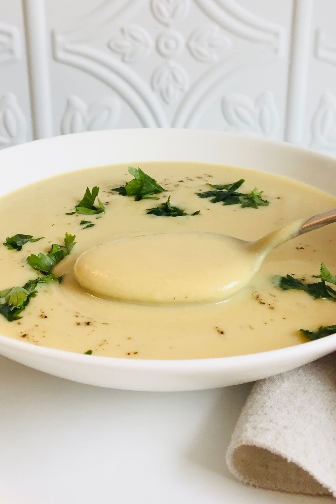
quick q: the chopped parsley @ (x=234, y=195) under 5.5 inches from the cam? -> Nope
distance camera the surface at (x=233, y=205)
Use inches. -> ~13.3 inches
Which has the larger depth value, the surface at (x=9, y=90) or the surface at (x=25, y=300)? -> The surface at (x=9, y=90)
